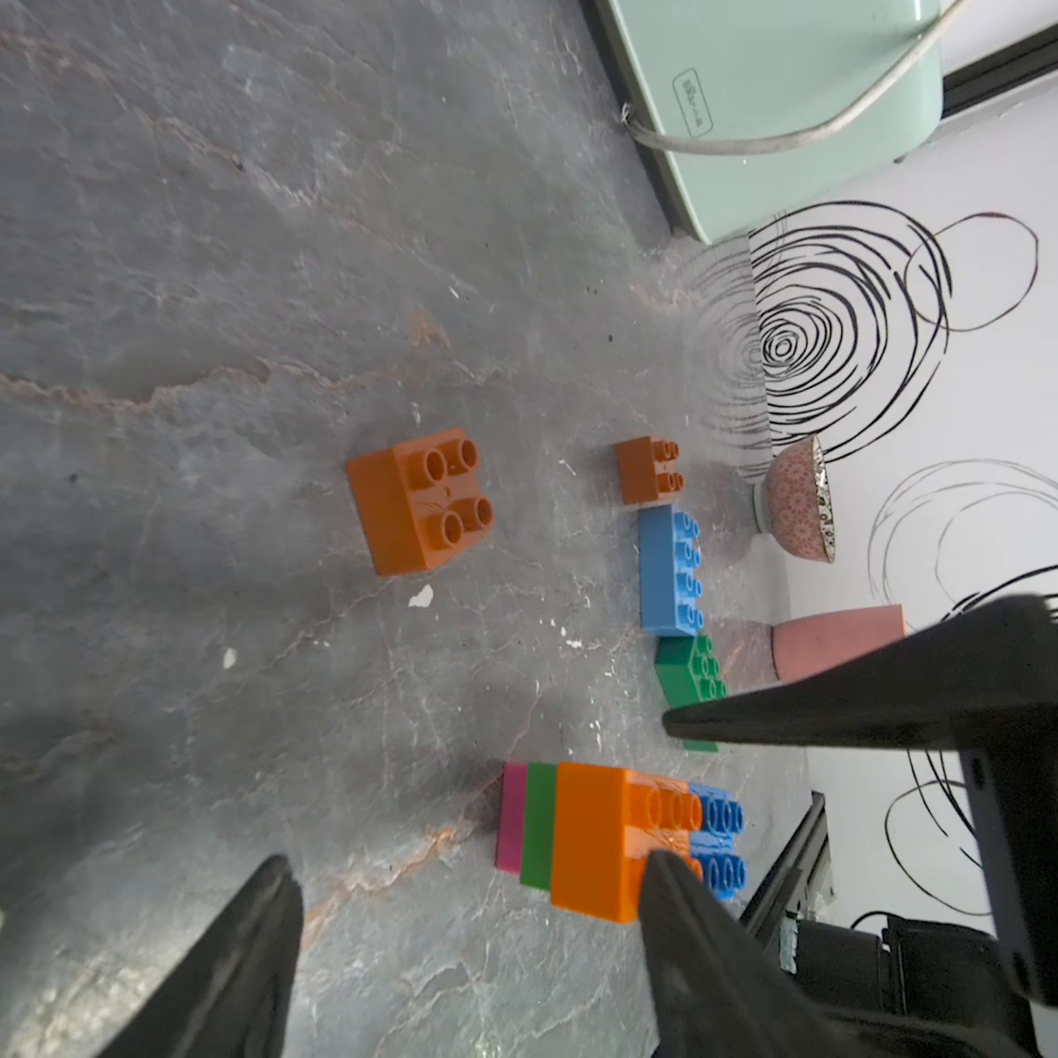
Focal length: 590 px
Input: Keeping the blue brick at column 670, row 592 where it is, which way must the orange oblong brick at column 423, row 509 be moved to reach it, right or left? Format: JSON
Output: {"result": "right"}
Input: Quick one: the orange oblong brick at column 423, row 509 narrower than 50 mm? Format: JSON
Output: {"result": true}
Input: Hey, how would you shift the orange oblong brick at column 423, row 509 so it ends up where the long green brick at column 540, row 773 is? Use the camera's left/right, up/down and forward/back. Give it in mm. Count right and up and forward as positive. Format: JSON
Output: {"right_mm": 33, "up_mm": -70, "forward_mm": 14}
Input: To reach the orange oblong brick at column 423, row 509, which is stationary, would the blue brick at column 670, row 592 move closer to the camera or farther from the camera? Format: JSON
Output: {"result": "closer"}
